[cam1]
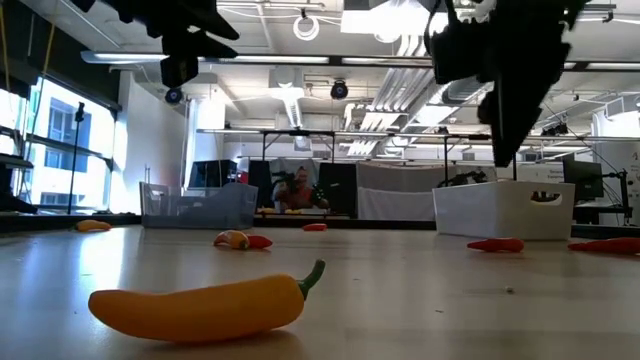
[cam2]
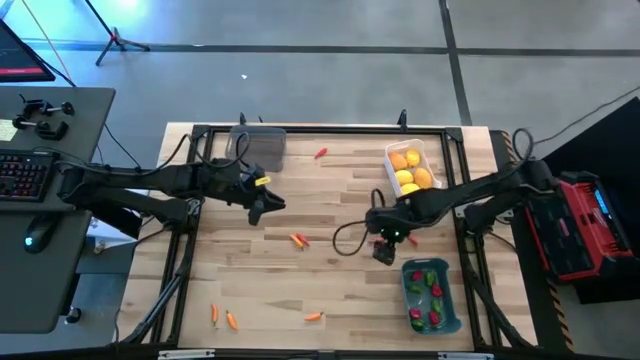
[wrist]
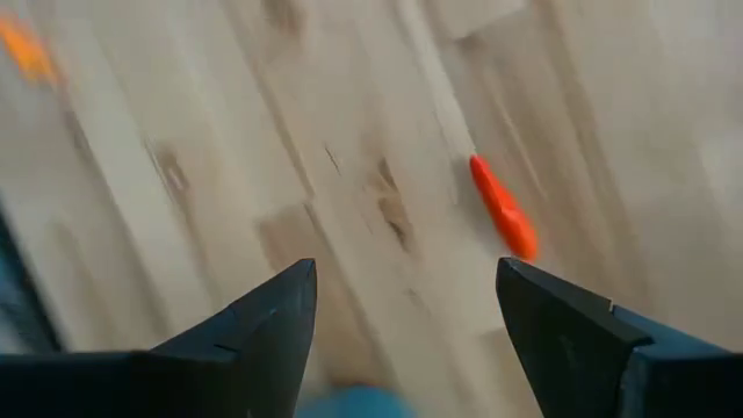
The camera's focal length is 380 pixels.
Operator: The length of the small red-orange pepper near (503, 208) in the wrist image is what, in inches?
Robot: 2.4 inches, roughly.
